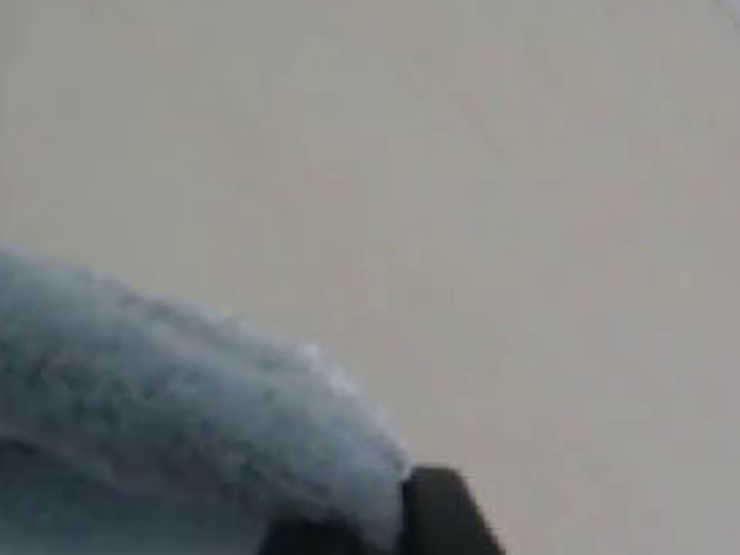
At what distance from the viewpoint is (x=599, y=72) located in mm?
581

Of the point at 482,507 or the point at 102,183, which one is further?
the point at 482,507

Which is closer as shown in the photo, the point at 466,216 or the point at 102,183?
the point at 102,183

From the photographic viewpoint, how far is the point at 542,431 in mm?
523

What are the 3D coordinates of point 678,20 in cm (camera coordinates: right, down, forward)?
(14.5, -12.1, 62.3)

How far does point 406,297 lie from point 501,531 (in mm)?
95

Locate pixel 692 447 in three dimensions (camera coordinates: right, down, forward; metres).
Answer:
(0.139, 0.073, 0.581)

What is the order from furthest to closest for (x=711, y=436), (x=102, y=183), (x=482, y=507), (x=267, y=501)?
(x=711, y=436) → (x=482, y=507) → (x=102, y=183) → (x=267, y=501)

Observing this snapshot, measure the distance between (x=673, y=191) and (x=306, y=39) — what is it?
0.681ft

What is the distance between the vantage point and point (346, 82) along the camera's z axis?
48.7cm

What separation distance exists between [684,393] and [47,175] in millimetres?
305

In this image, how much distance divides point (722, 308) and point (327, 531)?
53.2 centimetres

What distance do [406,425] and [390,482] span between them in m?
0.370

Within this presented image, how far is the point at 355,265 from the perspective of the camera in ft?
1.559

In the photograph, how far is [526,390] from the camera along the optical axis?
1.709 ft

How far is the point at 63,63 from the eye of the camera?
41.3cm

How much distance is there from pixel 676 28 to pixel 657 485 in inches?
8.37

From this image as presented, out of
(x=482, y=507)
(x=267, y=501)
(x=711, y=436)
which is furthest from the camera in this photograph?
(x=711, y=436)

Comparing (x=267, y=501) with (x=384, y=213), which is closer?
(x=267, y=501)

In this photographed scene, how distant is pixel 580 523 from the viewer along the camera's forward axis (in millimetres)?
529

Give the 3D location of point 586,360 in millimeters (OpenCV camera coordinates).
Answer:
(88, 34, 545)

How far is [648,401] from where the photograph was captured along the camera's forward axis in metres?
0.567

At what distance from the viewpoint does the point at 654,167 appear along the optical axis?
594mm
